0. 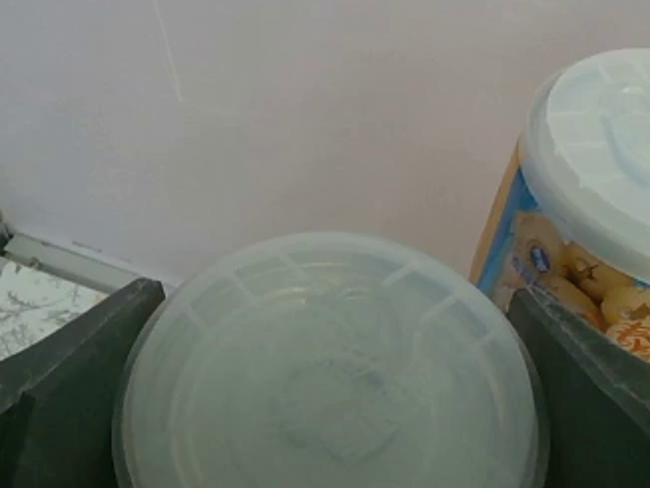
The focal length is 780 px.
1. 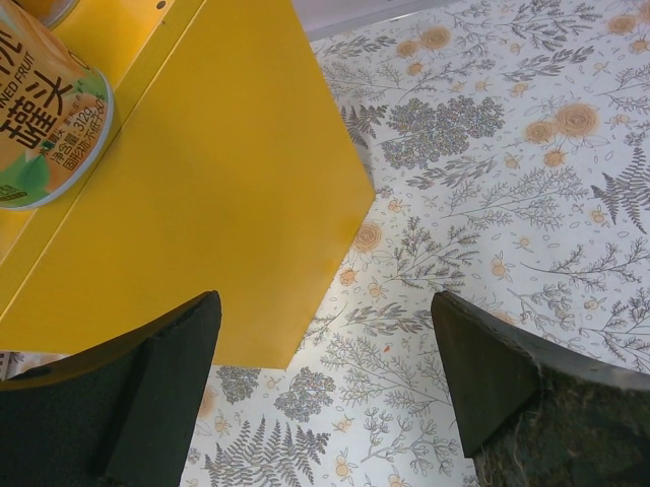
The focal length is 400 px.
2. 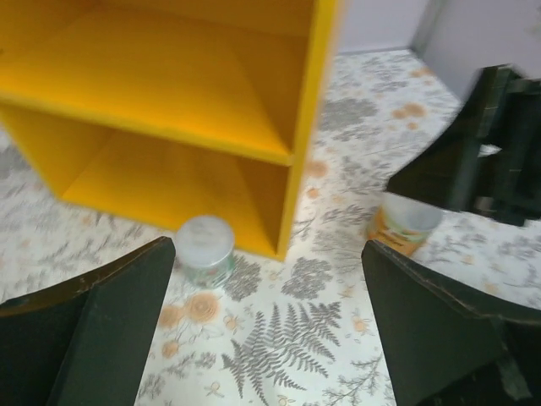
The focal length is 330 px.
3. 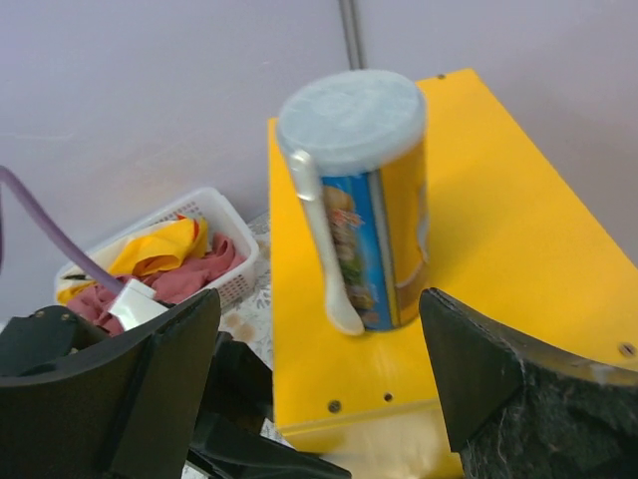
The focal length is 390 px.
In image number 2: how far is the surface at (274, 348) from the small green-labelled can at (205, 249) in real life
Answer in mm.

Estimated: 137mm.

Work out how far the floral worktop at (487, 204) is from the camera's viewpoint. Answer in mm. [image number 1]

Depth: 460mm.

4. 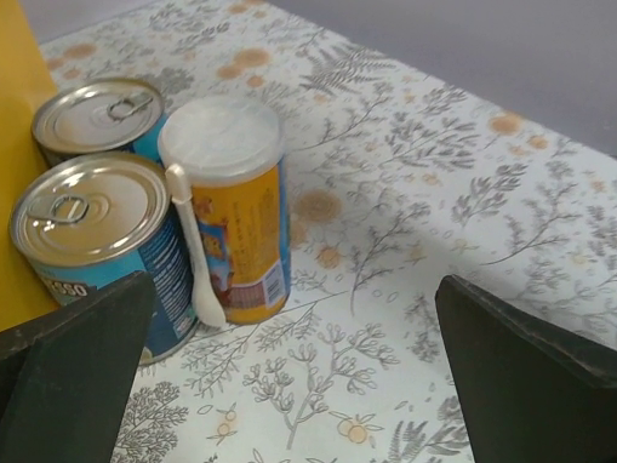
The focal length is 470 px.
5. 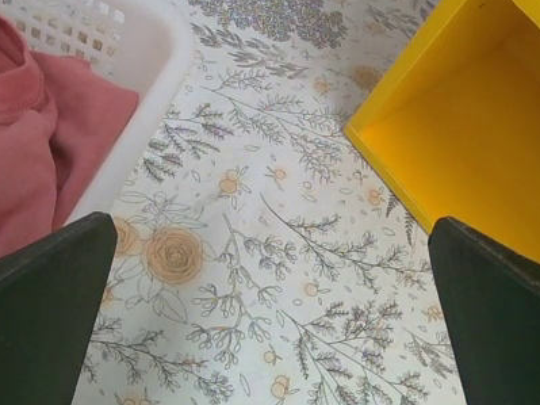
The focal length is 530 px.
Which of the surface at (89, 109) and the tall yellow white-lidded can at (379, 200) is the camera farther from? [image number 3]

The farther one is the surface at (89, 109).

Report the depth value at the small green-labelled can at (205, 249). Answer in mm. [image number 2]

About 368mm from the camera.

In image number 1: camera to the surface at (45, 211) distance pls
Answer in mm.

I'd say 166mm.

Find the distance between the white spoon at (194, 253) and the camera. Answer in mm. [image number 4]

It's roughly 267mm from the lens.

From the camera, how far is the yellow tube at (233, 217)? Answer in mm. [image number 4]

Around 248mm.

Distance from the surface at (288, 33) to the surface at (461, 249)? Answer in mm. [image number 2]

That's roughly 388mm.

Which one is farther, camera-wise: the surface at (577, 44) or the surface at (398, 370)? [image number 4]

It would be the surface at (577, 44).

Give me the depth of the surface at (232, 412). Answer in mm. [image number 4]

I'd say 288mm.

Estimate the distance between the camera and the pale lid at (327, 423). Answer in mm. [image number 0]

It's roughly 115mm from the lens.

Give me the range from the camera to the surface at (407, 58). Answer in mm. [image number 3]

The camera is 699mm from the surface at (407, 58).

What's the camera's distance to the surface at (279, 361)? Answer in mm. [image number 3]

I'd say 255mm.

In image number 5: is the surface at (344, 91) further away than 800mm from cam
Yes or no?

no

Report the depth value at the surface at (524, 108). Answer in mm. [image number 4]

551mm.

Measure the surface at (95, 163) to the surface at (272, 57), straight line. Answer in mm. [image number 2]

Best guess: 320mm.

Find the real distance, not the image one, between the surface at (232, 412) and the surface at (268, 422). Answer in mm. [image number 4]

23mm or so.

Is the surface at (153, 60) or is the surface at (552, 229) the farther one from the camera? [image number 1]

The surface at (552, 229) is more distant.

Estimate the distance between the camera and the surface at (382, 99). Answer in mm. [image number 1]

546mm, roughly.

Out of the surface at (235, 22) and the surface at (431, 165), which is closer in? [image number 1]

Going with the surface at (235, 22).

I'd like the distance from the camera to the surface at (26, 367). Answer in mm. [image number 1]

Roughly 585mm from the viewpoint.

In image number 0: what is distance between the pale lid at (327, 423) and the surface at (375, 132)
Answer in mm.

The distance is about 403mm.

